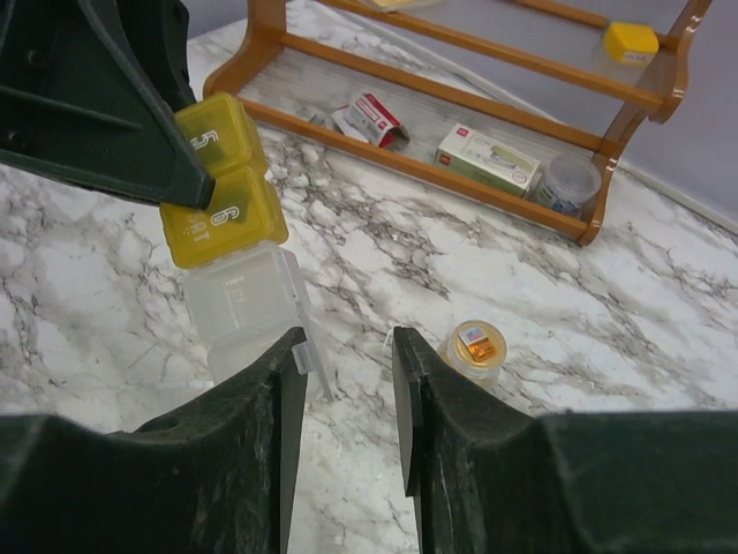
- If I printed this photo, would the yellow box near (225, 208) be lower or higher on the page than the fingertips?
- higher
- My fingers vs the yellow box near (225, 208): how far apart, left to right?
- left 0.045 m
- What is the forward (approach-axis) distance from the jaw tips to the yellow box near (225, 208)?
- about 0.044 m
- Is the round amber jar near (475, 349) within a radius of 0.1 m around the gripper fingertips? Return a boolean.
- false
